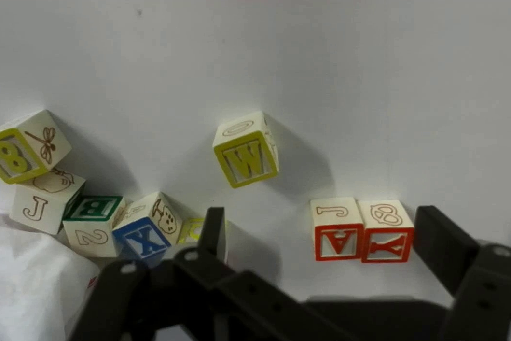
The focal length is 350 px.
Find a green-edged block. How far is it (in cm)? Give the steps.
Location: (92, 227)
Edge pixels: (86, 255), (98, 196)
Span in the image = sqrt((98 - 86)^2 + (255 - 196)^2) = 60 px
Actual span: about 4.0 cm
Depth = focal length * actual span / span in the image = 350 * 4.0 / 60 = 23.3 cm
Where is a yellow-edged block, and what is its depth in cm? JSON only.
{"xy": [23, 149], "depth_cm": 19.9}
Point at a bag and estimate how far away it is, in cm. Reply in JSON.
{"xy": [6, 279], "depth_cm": 20.0}
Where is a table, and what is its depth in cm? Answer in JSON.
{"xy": [474, 120], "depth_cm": 21.2}
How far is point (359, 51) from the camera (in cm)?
19.5
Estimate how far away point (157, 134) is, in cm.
22.4
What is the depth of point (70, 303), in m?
0.218
